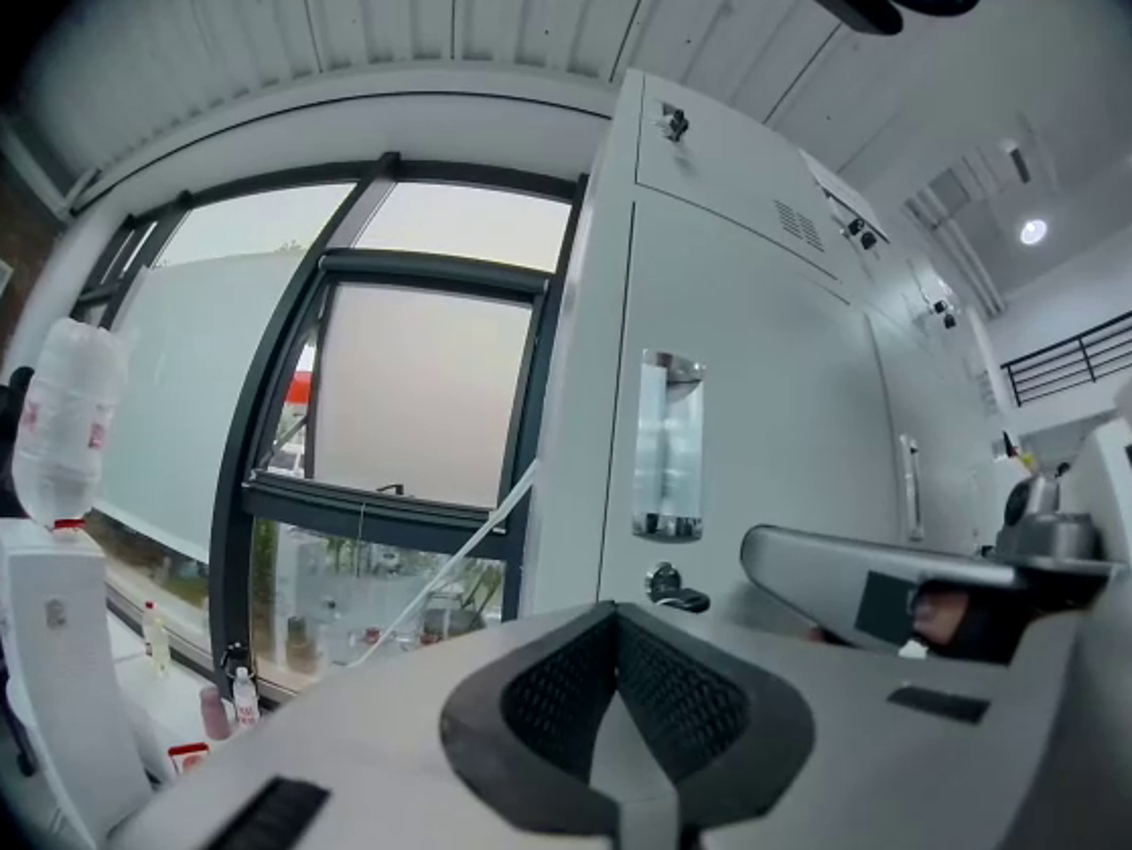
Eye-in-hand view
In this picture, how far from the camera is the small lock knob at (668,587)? 15.0 cm
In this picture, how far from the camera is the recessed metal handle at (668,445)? 17.1 cm
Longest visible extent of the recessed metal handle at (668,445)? 11.1 cm
